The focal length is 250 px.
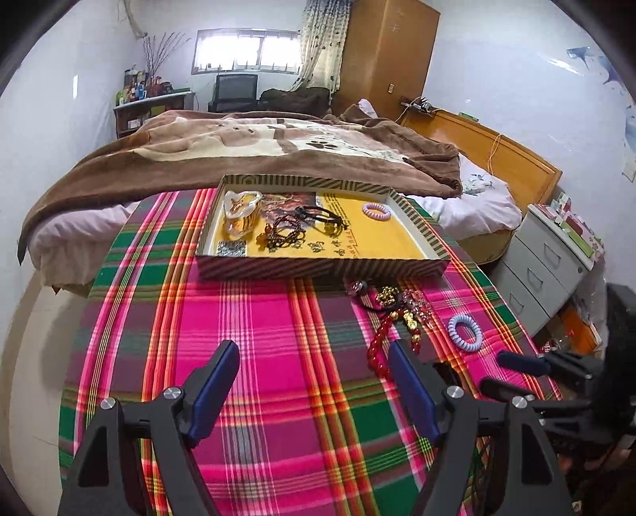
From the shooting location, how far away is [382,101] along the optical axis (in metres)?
1.629

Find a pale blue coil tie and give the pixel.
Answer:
(464, 332)

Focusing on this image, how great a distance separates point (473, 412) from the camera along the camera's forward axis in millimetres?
61

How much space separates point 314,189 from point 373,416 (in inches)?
15.38

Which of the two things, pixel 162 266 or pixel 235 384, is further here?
pixel 162 266

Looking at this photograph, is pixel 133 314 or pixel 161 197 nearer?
pixel 133 314

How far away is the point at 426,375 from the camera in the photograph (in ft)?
0.278

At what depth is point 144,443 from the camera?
0.394 feet

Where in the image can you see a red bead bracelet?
[378,349]

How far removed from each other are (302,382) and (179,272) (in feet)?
0.609

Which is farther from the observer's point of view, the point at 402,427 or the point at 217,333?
the point at 217,333

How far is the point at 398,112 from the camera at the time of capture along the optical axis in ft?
5.627

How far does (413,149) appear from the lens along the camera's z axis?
123.1 cm

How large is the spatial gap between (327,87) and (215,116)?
1.386 meters

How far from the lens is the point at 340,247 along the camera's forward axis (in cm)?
33.3

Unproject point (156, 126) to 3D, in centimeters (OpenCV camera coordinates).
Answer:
(-89.5, -85.5, 95.6)

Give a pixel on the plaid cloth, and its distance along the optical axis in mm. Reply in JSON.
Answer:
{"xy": [247, 326], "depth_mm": 223}

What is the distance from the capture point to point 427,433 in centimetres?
6.5

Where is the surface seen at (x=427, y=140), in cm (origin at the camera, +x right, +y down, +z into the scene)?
(69.3, -85.1, 122.1)

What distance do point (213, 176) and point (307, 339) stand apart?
0.508 m

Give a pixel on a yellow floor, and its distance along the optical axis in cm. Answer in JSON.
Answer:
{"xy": [384, 241], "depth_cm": 36.5}

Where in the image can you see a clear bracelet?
(241,210)

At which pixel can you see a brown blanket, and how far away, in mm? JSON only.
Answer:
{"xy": [247, 151], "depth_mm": 728}
